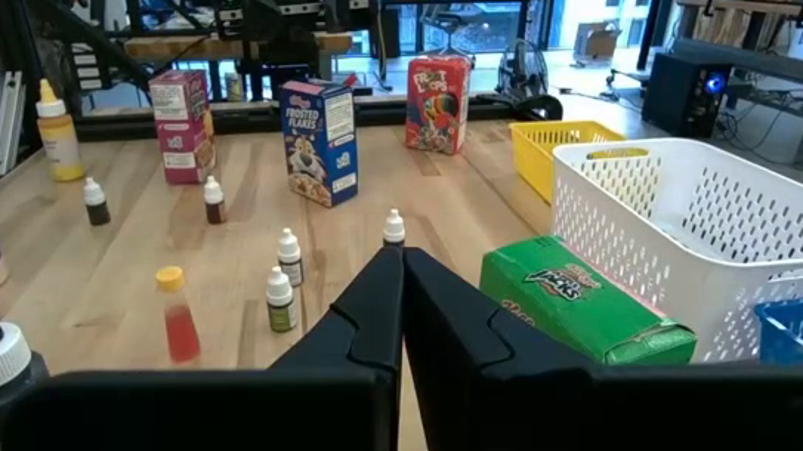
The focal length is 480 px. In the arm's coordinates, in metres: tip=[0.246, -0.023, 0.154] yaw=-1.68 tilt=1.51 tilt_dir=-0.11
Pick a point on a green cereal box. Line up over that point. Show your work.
Green cereal box: at (555, 292)
Spot straight below the gripper: below the picture
Offset right in the picture ≈ 0.059 m
Offset up in the picture ≈ 0.056 m
Picture right, in the arm's axes = (cos(yaw), sin(yaw)) = (cos(-1.68), sin(-1.68)) = (-0.109, -0.994)
Picture up, in the arm's axes = (-sin(yaw), cos(yaw)) = (0.994, -0.109)
Move = offset right × picture right + offset up × picture up = 0.059 × (-0.109, -0.994) + 0.056 × (0.994, -0.109) = (0.049, -0.065) m
Target = tip + move = (0.246, -0.023) + (0.049, -0.065) = (0.295, -0.088) m
Distance to move = √(0.049² + (-0.065)²) = 0.081 m
Lined up before moving (within 0.02 m)? 0.081 ≥ 0.02, so no
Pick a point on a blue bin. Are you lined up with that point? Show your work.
Blue bin: at (799, 321)
Spot straight below the gripper: below the picture
Offset right in the picture ≈ 0.236 m
Offset up in the picture ≈ 0.130 m
Picture right, in the arm's axes = (cos(yaw), sin(yaw)) = (cos(-1.68), sin(-1.68)) = (-0.109, -0.994)
Picture up, in the arm's axes = (-sin(yaw), cos(yaw)) = (0.994, -0.109)
Move = offset right × picture right + offset up × picture up = 0.236 × (-0.109, -0.994) + 0.130 × (0.994, -0.109) = (0.103, -0.249) m
Target = tip + move = (0.246, -0.023) + (0.103, -0.249) = (0.349, -0.272) m
Distance to move = √(0.103² + (-0.249)²) = 0.269 m
Lined up (within 0.02 m)? 0.269 ≥ 0.02, so no
